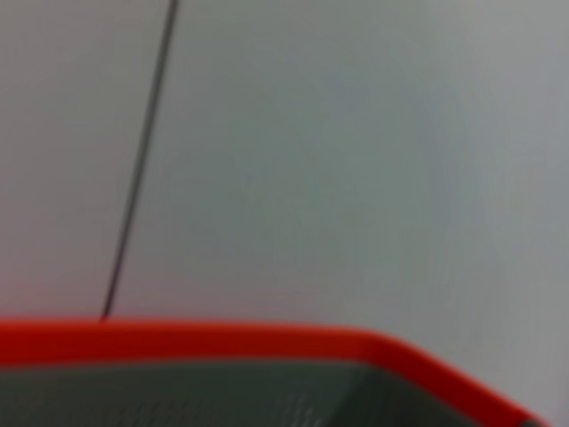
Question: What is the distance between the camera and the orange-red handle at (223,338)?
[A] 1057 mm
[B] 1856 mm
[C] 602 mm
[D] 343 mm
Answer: D

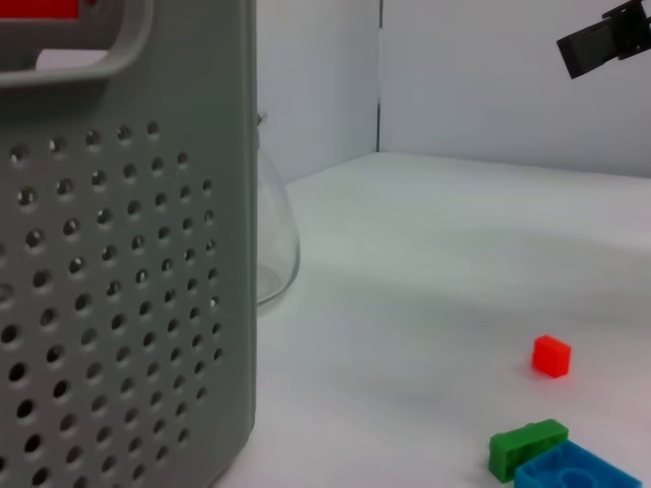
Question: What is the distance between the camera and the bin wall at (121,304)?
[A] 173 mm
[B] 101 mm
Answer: A

